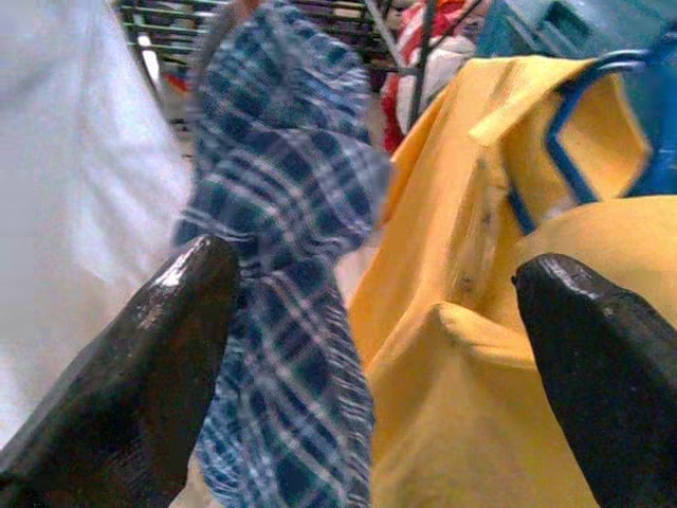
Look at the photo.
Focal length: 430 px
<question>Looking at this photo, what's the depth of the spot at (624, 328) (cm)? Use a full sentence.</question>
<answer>The picture puts the spot at (624, 328) at a depth of 6.7 cm.</answer>
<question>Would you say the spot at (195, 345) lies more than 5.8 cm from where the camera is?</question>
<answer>Yes.</answer>
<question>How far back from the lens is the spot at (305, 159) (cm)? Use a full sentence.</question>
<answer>The spot at (305, 159) lies at roughly 17.1 cm from the camera.</answer>
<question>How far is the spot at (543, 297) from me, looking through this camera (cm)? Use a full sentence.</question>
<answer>The spot at (543, 297) appears at a camera distance of 8.8 cm.</answer>
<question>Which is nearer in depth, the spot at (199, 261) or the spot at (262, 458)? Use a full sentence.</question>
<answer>In the depth comparison of the spot at (199, 261) and the spot at (262, 458), the closer one is the spot at (199, 261).</answer>
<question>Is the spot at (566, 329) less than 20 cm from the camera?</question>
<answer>Yes.</answer>
